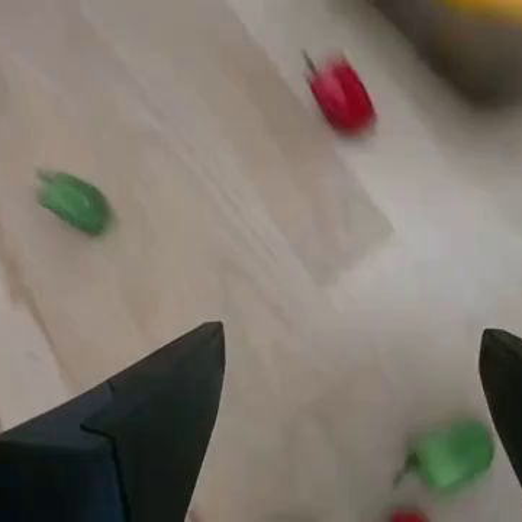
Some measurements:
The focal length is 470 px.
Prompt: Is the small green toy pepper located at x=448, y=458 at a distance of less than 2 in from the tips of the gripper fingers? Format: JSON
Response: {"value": false}

